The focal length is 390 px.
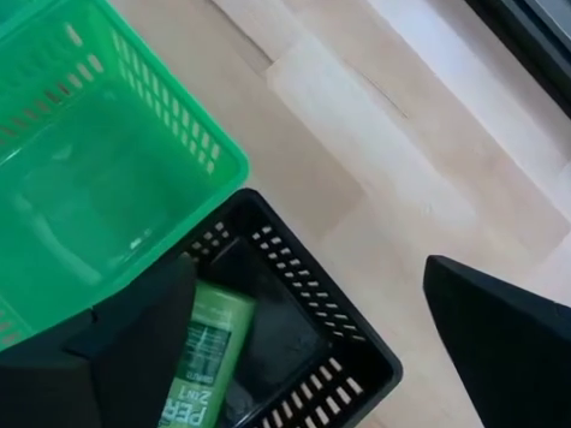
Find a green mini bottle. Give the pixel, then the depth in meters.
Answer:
[203,346], 0.191 meters

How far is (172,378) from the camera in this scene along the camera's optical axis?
0.297 feet

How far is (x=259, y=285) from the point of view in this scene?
223mm

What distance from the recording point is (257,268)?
22.3 cm

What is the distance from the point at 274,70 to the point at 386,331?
170 millimetres

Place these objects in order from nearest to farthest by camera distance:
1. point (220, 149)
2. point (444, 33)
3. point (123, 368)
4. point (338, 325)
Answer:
point (123, 368) → point (220, 149) → point (338, 325) → point (444, 33)

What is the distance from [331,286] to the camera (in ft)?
0.580

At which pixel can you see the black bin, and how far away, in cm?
(313, 346), 22.4 cm

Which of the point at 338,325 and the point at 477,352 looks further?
the point at 338,325

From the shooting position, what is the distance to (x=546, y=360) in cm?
6.6

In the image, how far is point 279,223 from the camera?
0.177m

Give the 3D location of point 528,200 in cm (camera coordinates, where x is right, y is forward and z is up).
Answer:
(15.8, 25.4, 0.9)

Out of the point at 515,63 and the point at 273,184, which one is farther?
the point at 515,63

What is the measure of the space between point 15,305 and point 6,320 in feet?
0.033

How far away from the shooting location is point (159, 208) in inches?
8.56

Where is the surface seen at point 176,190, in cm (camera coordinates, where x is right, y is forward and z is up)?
(-6.1, 21.9, 1.3)

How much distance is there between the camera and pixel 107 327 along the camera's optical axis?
0.219 feet

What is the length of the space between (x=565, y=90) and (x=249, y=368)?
0.865 feet

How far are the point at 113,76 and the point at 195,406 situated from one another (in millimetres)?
180
